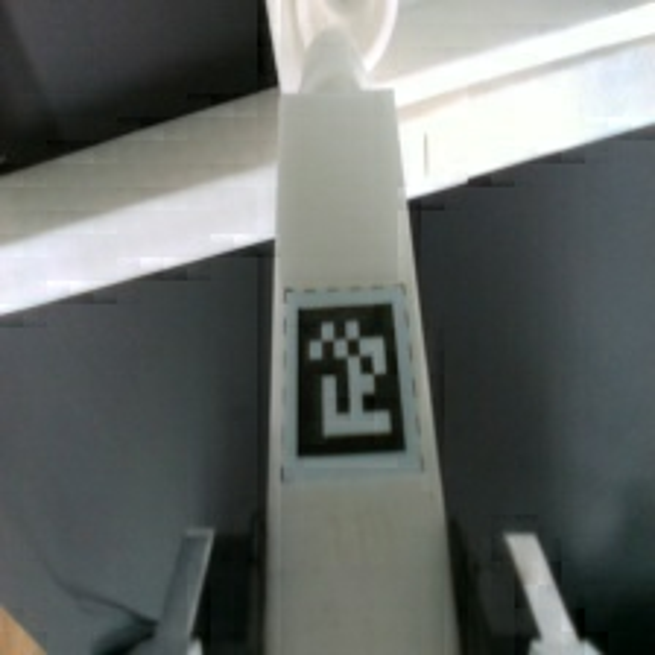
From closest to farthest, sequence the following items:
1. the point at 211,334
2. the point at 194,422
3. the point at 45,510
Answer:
the point at 211,334 < the point at 194,422 < the point at 45,510

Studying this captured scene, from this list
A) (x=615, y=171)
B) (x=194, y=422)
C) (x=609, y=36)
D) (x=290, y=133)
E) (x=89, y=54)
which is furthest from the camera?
(x=194, y=422)

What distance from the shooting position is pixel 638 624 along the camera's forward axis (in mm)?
450

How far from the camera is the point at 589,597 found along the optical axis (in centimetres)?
41.8

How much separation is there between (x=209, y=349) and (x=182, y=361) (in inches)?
0.67

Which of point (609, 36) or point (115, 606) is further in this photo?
point (115, 606)

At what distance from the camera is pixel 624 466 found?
32.8 centimetres

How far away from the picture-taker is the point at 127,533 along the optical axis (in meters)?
0.346

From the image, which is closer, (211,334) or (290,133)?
(290,133)

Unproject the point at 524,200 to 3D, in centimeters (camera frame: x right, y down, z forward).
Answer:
(9.4, -3.3, 22.5)

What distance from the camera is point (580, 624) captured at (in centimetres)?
44.0

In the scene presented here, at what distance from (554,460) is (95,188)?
0.295 metres

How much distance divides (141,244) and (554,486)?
0.962 feet

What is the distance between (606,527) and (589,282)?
0.173 m

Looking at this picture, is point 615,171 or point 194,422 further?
point 194,422

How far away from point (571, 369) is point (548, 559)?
0.468ft

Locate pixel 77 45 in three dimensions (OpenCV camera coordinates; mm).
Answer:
(-102, -62, 185)

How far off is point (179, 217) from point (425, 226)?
0.117m

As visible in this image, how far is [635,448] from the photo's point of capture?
319 mm

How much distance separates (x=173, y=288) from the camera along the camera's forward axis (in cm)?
24.3

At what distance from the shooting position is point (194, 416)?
11.39 inches

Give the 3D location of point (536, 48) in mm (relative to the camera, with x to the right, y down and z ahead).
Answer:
(71, -54, 162)

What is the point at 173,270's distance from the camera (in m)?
0.238
